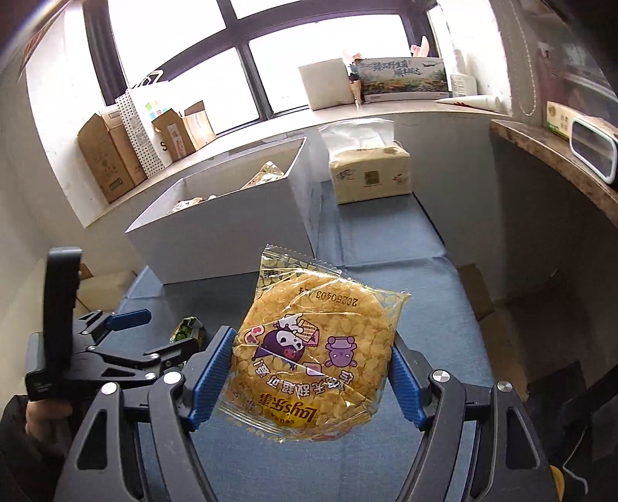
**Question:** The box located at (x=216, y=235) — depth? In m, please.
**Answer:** 0.286 m from the camera.

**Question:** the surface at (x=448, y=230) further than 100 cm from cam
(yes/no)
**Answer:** no

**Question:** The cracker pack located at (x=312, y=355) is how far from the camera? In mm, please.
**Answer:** Roughly 95 mm from the viewpoint.

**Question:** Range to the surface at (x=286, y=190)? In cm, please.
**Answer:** 23.8 cm.

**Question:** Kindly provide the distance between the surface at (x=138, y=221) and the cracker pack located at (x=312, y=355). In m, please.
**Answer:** Somewhere around 0.391 m.

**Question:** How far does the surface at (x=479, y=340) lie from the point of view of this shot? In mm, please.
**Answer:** 168 mm or so.

